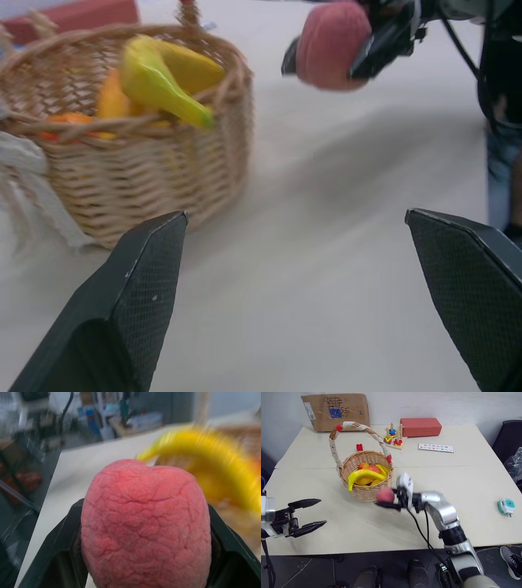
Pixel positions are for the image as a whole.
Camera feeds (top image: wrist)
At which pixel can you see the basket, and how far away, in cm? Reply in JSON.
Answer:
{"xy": [131, 175], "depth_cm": 18.1}

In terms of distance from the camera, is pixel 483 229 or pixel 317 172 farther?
pixel 317 172

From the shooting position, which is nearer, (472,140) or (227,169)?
(227,169)

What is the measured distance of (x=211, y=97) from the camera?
0.653 ft

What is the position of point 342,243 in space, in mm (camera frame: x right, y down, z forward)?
(61, 34, 240)

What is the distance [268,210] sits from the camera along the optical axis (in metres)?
0.266

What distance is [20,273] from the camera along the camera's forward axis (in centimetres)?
23.0

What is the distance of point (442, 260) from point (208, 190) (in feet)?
0.519

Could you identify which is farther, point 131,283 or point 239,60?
point 239,60

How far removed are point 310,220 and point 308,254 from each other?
3.3 cm

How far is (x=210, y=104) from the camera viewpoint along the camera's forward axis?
0.197 metres

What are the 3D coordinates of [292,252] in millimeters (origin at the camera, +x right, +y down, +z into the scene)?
(24, 40, 235)

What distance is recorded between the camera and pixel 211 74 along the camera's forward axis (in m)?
0.268

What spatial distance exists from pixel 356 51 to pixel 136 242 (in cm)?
19.0

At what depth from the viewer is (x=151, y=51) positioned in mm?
195

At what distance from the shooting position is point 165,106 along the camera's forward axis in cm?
17.2

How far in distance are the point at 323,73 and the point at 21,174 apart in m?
0.198

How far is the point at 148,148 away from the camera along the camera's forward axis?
0.579 ft
